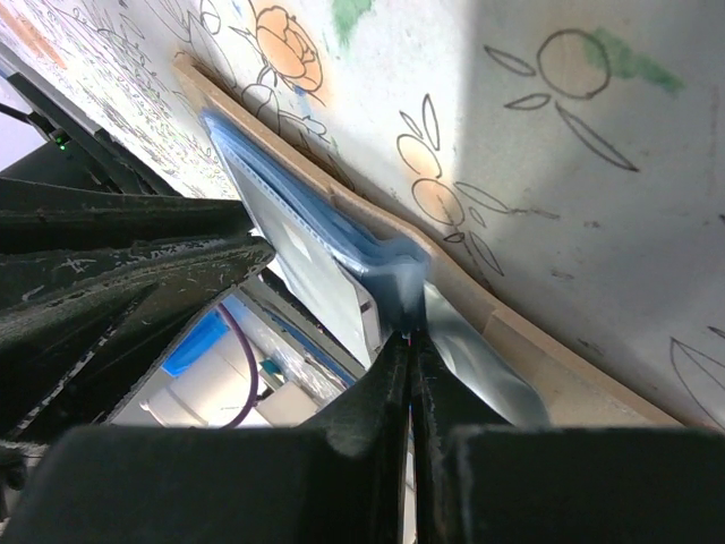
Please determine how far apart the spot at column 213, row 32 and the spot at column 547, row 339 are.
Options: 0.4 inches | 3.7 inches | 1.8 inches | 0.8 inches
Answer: 3.7 inches
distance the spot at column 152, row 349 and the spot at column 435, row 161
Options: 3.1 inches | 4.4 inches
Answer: 4.4 inches
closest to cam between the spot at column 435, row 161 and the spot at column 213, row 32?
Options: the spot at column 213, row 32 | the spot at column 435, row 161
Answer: the spot at column 435, row 161
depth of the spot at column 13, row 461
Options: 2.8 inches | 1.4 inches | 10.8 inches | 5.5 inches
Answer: 5.5 inches
